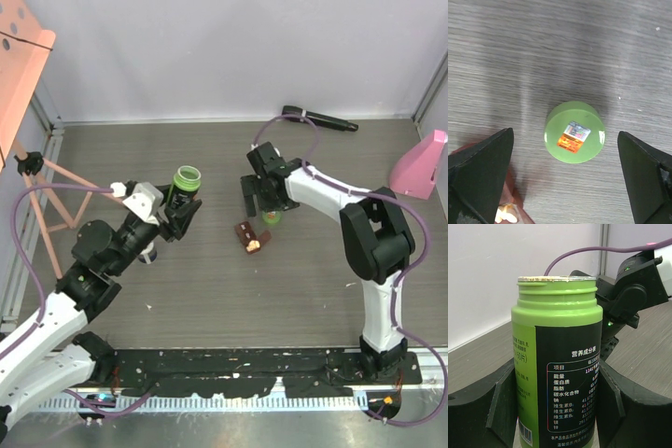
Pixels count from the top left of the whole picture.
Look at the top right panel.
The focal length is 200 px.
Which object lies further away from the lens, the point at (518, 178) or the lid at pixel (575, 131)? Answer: the point at (518, 178)
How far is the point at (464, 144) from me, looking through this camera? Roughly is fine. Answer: 7 in
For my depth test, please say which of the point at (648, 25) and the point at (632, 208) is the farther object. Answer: the point at (648, 25)
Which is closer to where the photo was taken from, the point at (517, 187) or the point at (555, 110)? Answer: the point at (555, 110)
